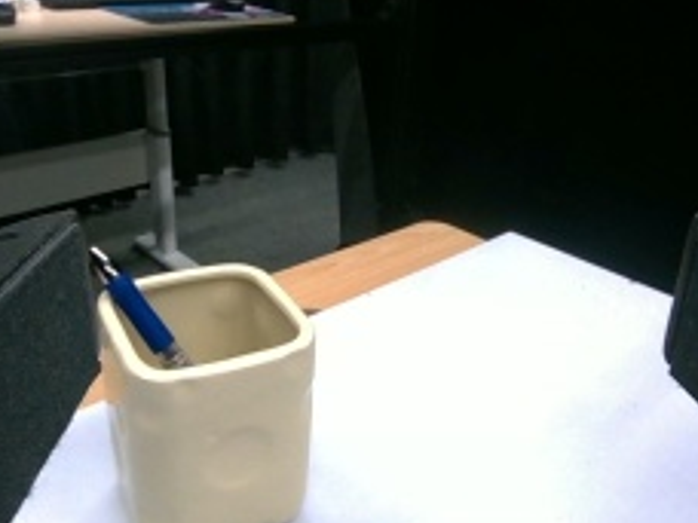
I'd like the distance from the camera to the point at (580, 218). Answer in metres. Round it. 1.35
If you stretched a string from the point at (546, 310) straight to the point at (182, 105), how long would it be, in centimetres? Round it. 195
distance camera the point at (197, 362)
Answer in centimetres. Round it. 33
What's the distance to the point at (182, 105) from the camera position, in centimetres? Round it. 224
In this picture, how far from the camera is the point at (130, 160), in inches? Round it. 70
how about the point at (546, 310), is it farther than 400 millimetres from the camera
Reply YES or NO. YES.
